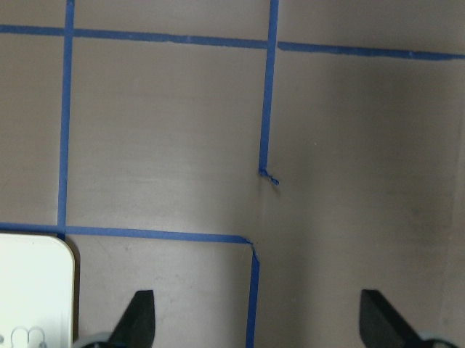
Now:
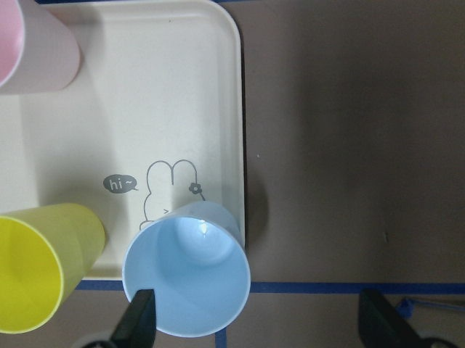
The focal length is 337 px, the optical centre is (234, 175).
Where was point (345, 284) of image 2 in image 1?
out of view
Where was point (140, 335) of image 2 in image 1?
on the gripper
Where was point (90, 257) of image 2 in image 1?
out of view
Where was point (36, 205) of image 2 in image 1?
out of view
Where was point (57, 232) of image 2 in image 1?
out of view
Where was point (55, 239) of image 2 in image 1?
out of view
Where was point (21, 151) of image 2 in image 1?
out of view
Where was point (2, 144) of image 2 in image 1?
out of view
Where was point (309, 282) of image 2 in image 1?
out of view
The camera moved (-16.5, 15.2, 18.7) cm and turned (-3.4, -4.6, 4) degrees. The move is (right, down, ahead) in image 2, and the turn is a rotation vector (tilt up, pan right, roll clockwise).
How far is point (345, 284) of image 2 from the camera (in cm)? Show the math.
Same point in image 1: out of view, so can't triangulate
Estimated depth ≈ 28.3 cm
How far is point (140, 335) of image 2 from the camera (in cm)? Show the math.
Same point in image 1: it moves with the camera, so can't triangulate
Estimated depth ≈ 12.3 cm
